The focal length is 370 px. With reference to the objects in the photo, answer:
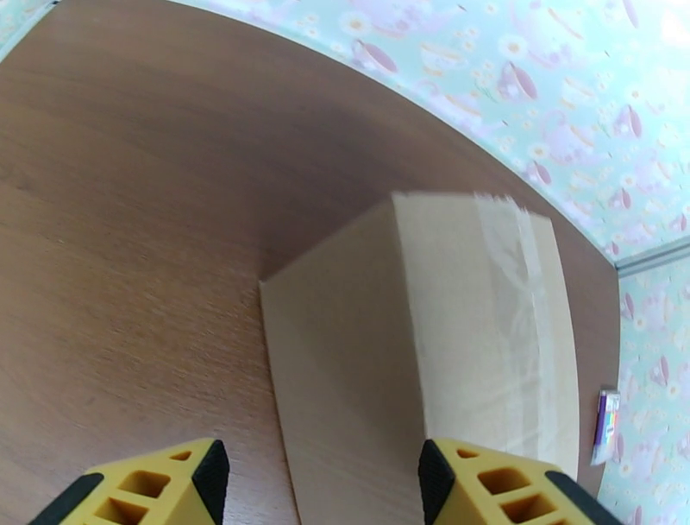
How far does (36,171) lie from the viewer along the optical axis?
21.3cm

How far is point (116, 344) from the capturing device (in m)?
0.221

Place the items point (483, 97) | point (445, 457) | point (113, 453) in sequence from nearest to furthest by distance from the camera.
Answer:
point (445, 457), point (113, 453), point (483, 97)

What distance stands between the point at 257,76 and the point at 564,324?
0.338m

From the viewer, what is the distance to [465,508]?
58mm

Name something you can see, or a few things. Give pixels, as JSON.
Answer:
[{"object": "box", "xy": [414, 345]}]

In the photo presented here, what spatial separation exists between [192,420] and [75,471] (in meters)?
0.108

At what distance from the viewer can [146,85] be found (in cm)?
26.9

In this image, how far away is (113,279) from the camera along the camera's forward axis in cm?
23.0

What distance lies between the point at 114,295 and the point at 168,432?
0.344ft

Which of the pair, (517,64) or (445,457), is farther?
(517,64)

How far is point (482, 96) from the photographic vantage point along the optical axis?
1.327 ft

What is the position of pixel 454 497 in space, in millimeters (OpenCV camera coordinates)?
(28, 49, 63)

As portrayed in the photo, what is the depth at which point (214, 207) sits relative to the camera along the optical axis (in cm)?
27.4

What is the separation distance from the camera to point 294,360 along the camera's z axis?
0.225 meters

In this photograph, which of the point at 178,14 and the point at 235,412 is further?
the point at 178,14

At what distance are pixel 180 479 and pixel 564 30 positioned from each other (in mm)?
482

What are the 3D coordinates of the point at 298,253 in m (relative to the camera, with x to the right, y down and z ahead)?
(-0.023, -0.015, 0.295)
